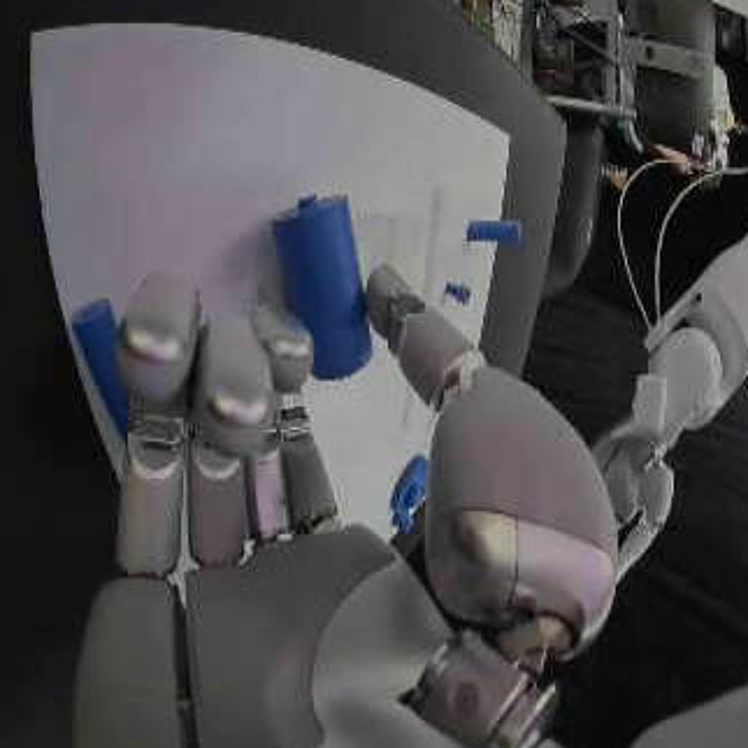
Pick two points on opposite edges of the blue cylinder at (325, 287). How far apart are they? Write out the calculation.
True size ≈ 3.1 cm
Opposite edges: (287, 294), (360, 281)
Size in the image = √((360 − 287)² + (294 − 281)²) = 74 px
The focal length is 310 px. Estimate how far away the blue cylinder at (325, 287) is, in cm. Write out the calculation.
Distance from the camera = focal length × true size / size in the image = 310 × 3.1 / 74 = 13.0 cm
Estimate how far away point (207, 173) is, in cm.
10.8
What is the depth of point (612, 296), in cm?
246.6
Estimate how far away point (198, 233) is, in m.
0.11
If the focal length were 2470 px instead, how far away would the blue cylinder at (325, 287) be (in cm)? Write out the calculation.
Distance from the camera = focal length × true size / size in the image = 2470 × 3.1 / 74 = 103.5 cm
